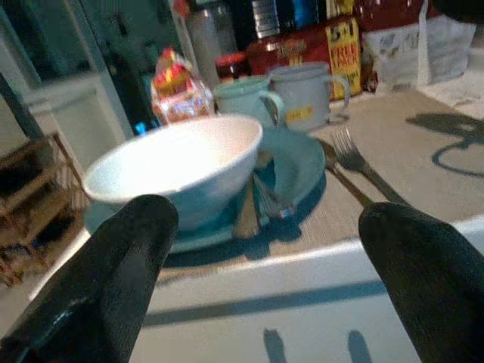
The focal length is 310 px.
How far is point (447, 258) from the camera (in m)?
0.07
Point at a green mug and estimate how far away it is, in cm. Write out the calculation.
Position in the image: (247, 96)
Endpoints: (216, 102), (283, 102)
Size in pixels = 283 − 216 = 67 px
Physical size ≈ 9.3 cm
Depth = focal length × physical size ÷ size in pixels = 310 × 9.3 ÷ 67 = 43.0 cm
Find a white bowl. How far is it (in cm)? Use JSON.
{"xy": [195, 162], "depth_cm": 32.4}
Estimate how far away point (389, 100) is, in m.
0.46
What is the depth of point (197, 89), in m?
0.54
